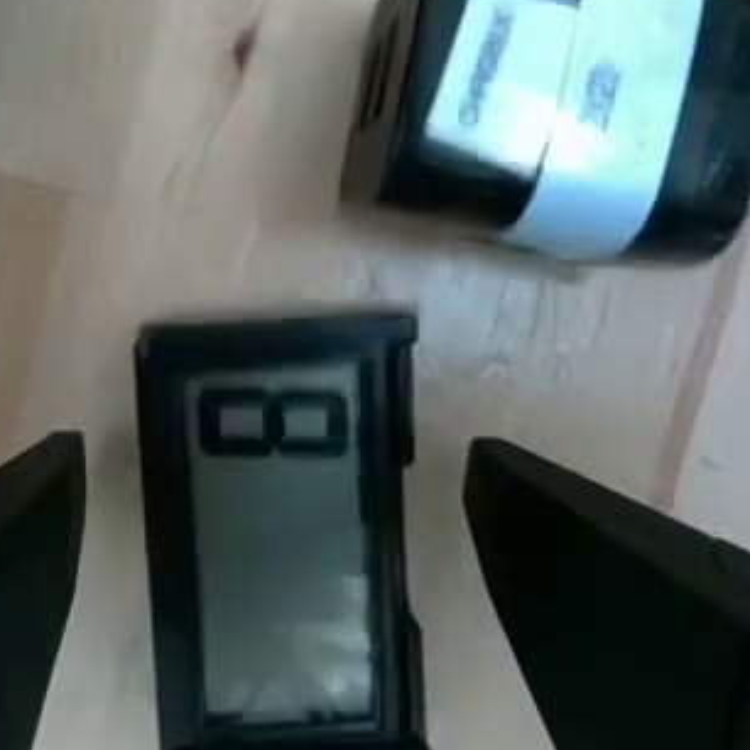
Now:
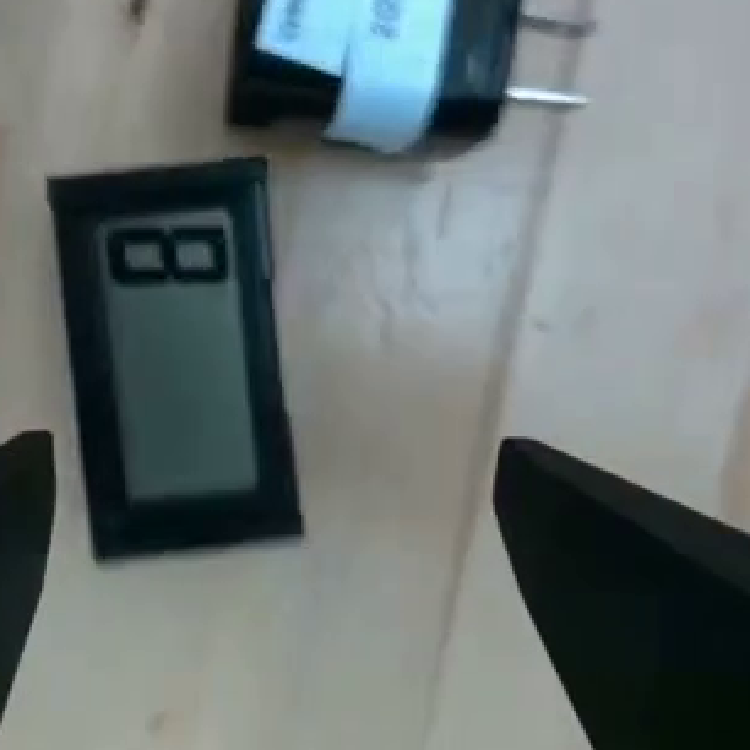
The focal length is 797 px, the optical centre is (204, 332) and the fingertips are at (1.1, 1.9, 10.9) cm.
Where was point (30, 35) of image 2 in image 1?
[108, 80]
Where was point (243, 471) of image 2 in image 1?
[354, 692]
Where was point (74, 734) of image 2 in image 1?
out of view
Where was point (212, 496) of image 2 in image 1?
[312, 719]
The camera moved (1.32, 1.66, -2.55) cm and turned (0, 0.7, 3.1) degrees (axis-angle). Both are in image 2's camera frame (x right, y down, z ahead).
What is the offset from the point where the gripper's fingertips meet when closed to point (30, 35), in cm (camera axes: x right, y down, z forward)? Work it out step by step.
Same point in image 1: (108, 80)
Lens distortion: small
With the camera's turn undone = (108, 80) rotated by (0, -0.7, -3.1) degrees = (85, 85)
Shift in x = 85 - 30 = 55 px
Pixels from centre = 85 - 204 = -119 px
Depth = (focal length × move right - pixels from centre × move ahead) / shift = (797 × 1.32 - (-119) × (-2.55)) / 55 = (1052.04 - 303.45) / 55 = 748.59 / 55 = 13.6 cm
Right of the camera = (x - centre x) × depth / focal length = (30 - 204) × 13.6 / 797 = -3.0 cm
Down from the camera = (y - centre y) × depth / focal length = (35 - 332) × 13.6 / 797 = -5.1 cm
From the fingertips = (right, down, depth) - fingertips = (-3.0, -5.1, 13.6) - (1.1, 1.9, 10.9) = (-4.1, -7.0, 2.7) cm
Between the fingers? no
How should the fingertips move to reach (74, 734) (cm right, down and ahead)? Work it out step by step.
Same point in image 1: out of view, so can't triangulate
Estimated depth ≈ 14.6 cm
Right of the camera = (x - centre x) × depth / focal length = (74 - 204) × 14.6 / 797 = -2.4 cm
Down from the camera = (y - centre y) × depth / focal length = (734 - 332) × 14.6 / 797 = 7.4 cm
From the fingertips = (right, down, depth) - fingertips = (-2.4, 7.4, 14.6) - (1.1, 1.9, 10.9) = (-3.5, 5.5, 3.7) cm
Between the fingers? no
